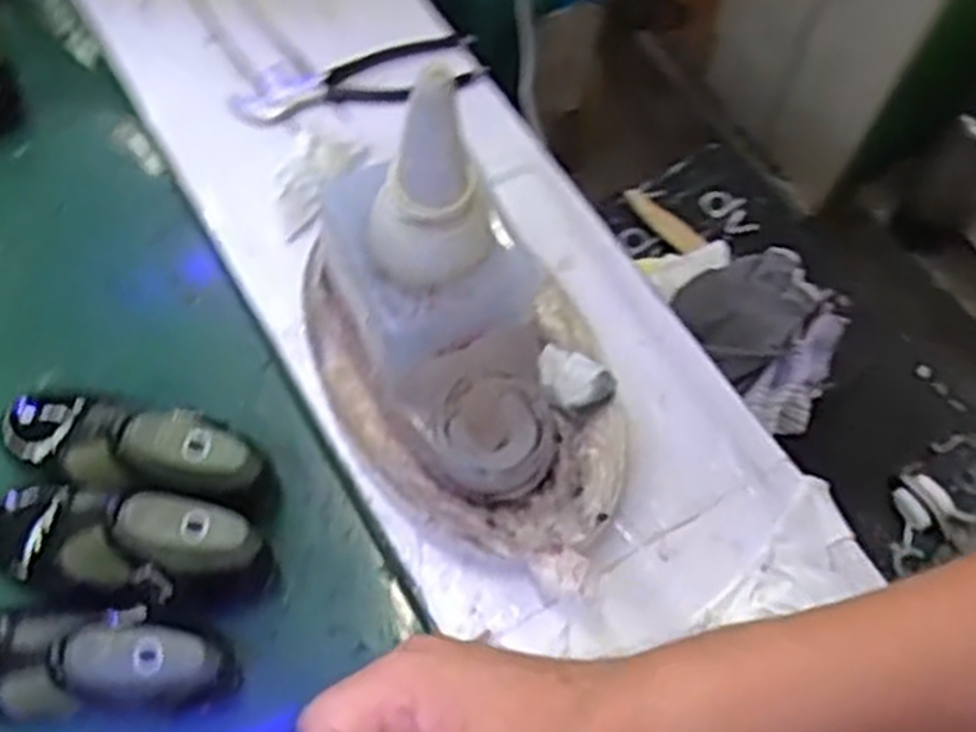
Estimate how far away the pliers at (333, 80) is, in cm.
81.0
